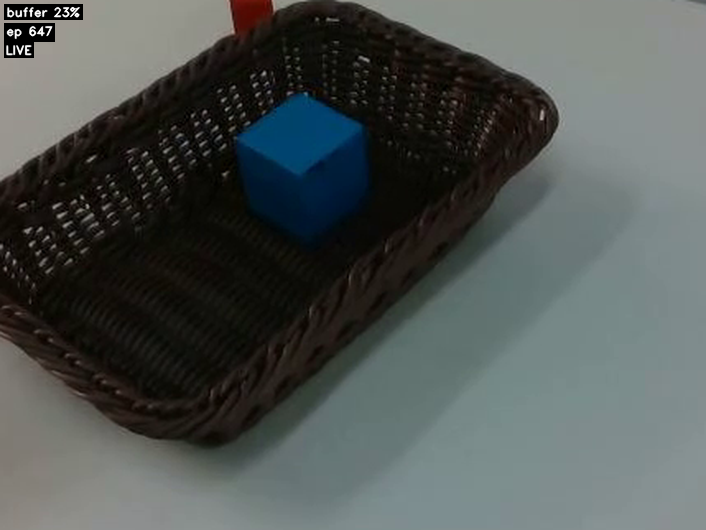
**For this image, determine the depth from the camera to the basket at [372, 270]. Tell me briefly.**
The depth of the basket at [372, 270] is 45.9 cm.

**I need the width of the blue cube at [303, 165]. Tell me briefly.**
Edge to edge, the blue cube at [303, 165] spans 7.8 cm.

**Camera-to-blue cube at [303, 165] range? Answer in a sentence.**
The photo places the blue cube at [303, 165] at a depth of 50.5 cm.

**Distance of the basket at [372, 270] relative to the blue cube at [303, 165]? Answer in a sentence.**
In the real scene, the blue cube at [303, 165] and the basket at [372, 270] are separated by 8.1 cm, point to point.

